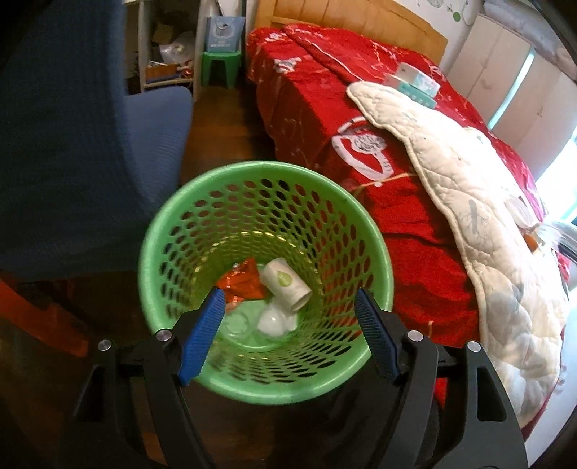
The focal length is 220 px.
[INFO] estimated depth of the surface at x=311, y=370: 0.200 metres.
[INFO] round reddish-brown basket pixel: Not in the image.
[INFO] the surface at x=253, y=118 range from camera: 1.134 metres.
